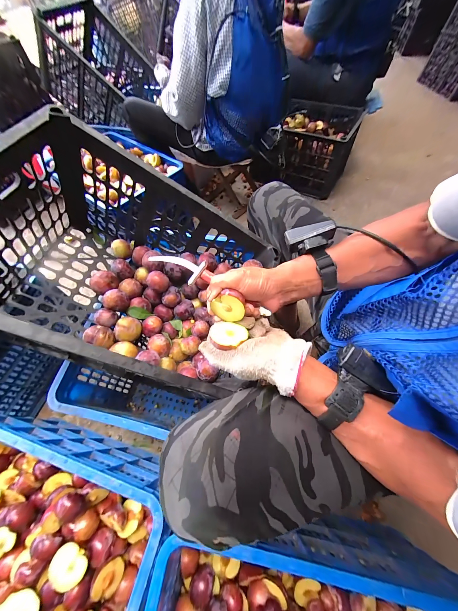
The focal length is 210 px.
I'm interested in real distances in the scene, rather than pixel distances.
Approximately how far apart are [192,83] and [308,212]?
65.4 cm

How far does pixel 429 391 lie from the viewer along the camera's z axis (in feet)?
0.622

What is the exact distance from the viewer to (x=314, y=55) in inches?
43.16

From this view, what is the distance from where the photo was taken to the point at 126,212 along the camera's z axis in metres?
0.505

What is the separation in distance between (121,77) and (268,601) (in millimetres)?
2140

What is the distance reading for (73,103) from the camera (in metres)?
1.079

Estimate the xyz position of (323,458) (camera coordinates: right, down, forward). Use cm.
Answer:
(11.1, 18.0, 25.2)

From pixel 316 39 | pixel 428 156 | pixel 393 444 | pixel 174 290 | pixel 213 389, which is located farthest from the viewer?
pixel 428 156

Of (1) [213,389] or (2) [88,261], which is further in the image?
(2) [88,261]

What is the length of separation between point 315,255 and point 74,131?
0.444 meters

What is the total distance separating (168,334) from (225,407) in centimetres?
30.8

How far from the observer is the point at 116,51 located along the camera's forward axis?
3.633 feet

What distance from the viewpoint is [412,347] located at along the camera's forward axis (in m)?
0.244

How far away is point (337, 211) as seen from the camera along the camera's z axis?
118.0 centimetres

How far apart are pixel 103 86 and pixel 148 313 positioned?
1180 millimetres

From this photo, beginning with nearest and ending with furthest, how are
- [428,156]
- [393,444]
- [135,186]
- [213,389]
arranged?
[393,444], [213,389], [135,186], [428,156]

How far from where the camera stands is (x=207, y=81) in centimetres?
70.6

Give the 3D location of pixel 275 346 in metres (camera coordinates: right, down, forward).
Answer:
(0.061, 0.055, 0.283)

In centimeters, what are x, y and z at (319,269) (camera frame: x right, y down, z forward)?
(13.0, -5.2, 30.5)

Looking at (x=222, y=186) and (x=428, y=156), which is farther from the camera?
(x=428, y=156)

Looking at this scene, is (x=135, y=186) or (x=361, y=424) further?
(x=135, y=186)

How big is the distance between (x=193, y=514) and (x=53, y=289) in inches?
20.93

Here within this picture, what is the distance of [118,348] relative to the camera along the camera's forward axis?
464 millimetres
